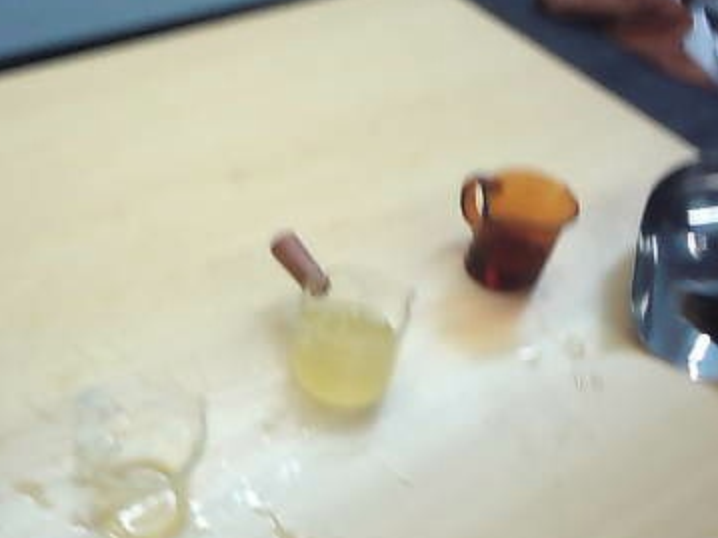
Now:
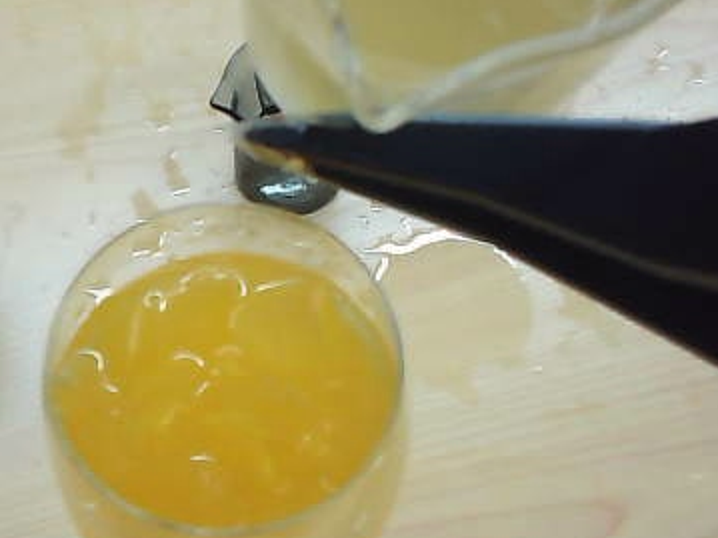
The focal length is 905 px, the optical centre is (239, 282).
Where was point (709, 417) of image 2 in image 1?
out of view
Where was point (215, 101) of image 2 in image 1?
out of view
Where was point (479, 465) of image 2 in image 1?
out of view
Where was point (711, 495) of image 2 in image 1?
out of view
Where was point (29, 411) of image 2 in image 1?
out of view
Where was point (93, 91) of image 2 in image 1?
out of view
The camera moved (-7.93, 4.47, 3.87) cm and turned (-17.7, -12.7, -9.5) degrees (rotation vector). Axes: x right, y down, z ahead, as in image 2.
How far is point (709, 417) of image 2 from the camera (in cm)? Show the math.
In image 1: out of view, so can't triangulate
Depth by eye ≈ 36.2 cm
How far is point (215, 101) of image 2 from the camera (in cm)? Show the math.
In image 1: out of view, so can't triangulate
Depth by eye ≈ 35.8 cm
